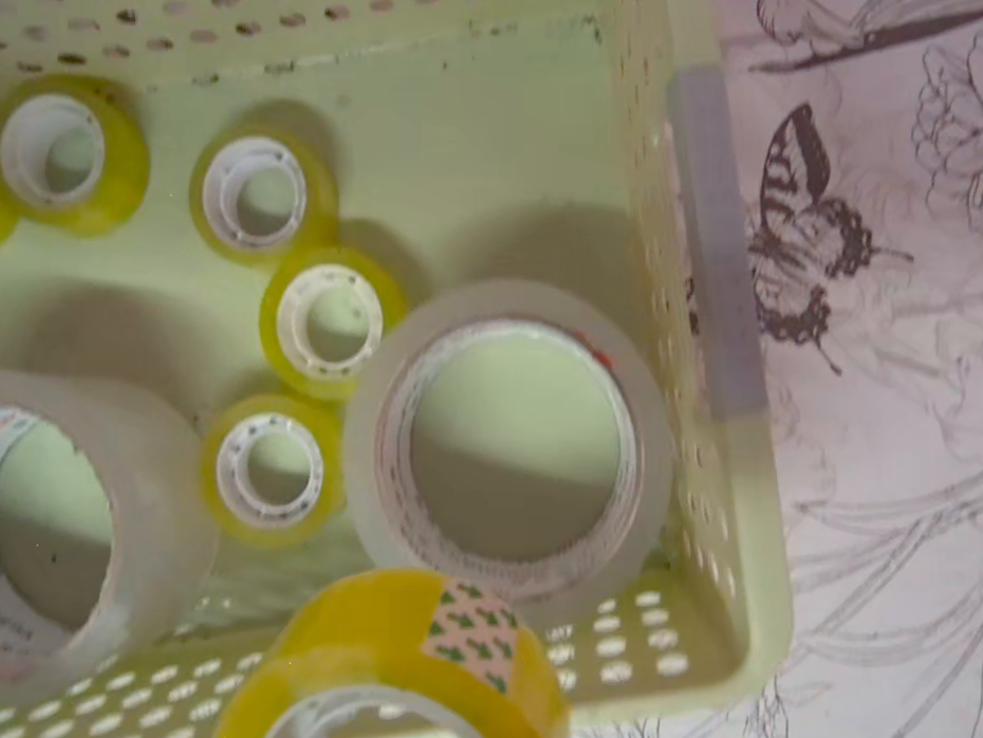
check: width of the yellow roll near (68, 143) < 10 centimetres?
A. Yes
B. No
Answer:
A
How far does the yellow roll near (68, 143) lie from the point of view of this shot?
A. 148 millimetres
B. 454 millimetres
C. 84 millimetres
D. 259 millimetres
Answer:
D
